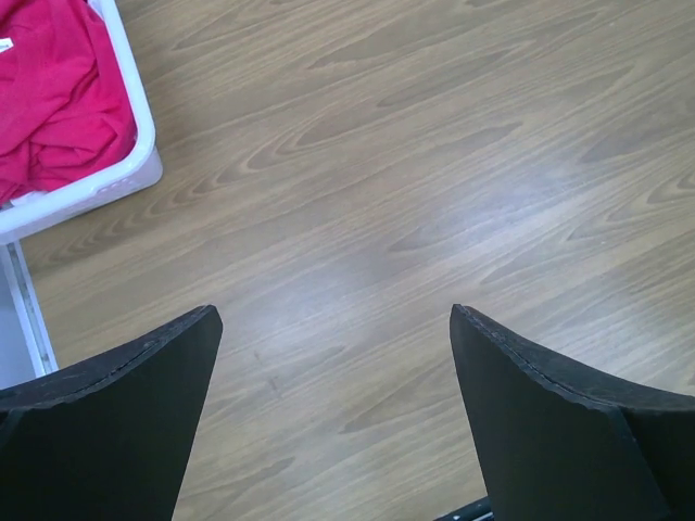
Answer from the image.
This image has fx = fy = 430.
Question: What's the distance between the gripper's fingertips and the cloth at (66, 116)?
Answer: 40.2 cm from the fingertips.

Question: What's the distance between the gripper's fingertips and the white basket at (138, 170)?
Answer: 32.1 cm from the fingertips.

